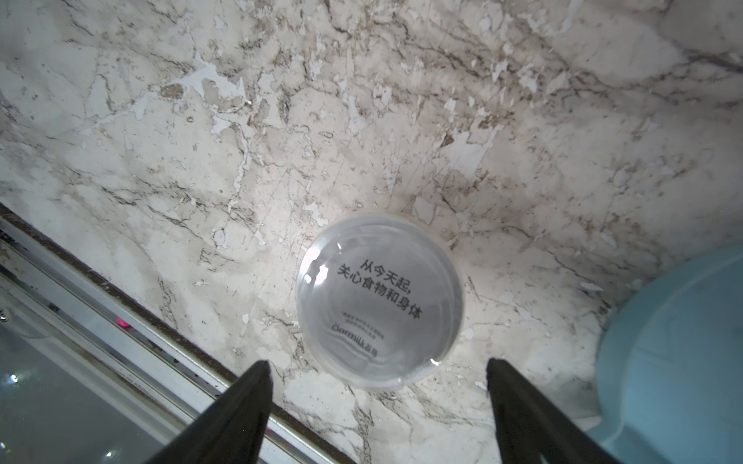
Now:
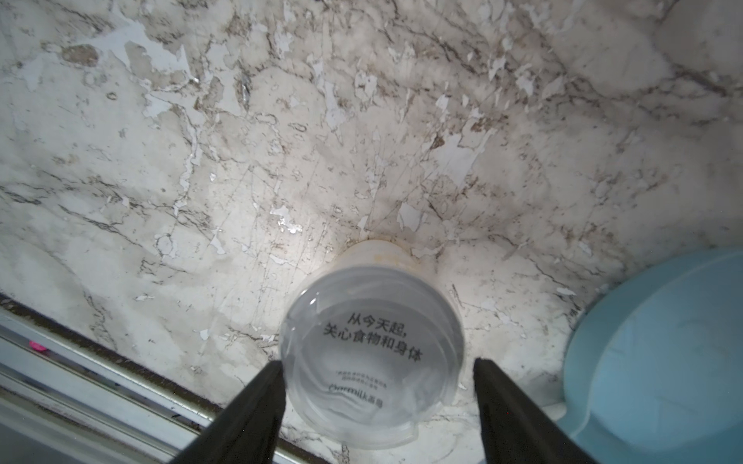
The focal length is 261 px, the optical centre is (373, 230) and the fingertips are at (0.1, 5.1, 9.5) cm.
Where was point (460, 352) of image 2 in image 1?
[457, 318]
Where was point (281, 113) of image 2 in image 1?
[313, 124]
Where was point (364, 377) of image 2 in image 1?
[365, 325]
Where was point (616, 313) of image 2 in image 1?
[646, 308]
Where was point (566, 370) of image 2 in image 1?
[598, 375]
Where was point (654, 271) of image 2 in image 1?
[693, 264]
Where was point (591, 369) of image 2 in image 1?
[621, 372]
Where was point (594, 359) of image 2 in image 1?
[623, 360]
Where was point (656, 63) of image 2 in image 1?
[666, 51]
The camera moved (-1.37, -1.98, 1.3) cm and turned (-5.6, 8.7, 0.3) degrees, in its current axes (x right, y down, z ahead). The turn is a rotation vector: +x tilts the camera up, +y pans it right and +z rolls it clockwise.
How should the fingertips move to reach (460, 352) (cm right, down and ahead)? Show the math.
In image 1: (457, 318)
Lens distortion: small
Corrected for the turn = (457, 318) rotated by (5.6, -8.7, -0.3) degrees = (414, 288)
Shift in y = 288 − 352 = -64 px
Pixels from centre = 288 − 230 = 58 px
Depth = (focal length × move down − pixels from centre × move ahead) ÷ shift = (261 × (-1.98) − 58 × 1.3) ÷ (-64) = (-516.78 − 75.4) ÷ (-64) = -592.18 ÷ (-64) = 9.3 cm
Right of the camera ≈ 3.1 cm
Down from the camera ≈ 4.0 cm
Offset = (right, down, depth) − fingertips = (3.1, 4.0, 9.3) − (0.1, 5.1, 9.5) = (3.0, -1.1, -0.2) cm
Between the fingers? maybe
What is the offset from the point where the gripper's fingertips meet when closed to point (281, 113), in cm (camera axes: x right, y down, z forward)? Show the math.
In image 1: (313, 124)
Lens distortion: small
Corrected for the turn = (313, 124) rotated by (5.6, -8.7, -0.3) degrees = (265, 87)
Shift in y = 87 − 113 = -26 px
Pixels from centre = 87 − 230 = -143 px
Depth = (focal length × move down − pixels from centre × move ahead) ÷ shift = (261 × (-1.98) − (-143) × 1.3) ÷ (-26) = (-516.78 − (-185.9)) ÷ (-26) = -330.88 ÷ (-26) = 12.7 cm
Right of the camera ≈ -4.5 cm
Down from the camera ≈ -5.3 cm
Offset = (right, down, depth) − fingertips = (-4.5, -5.3, 12.7) − (0.1, 5.1, 9.5) = (-4.6, -10.4, 3.2) cm
Between the fingers? no
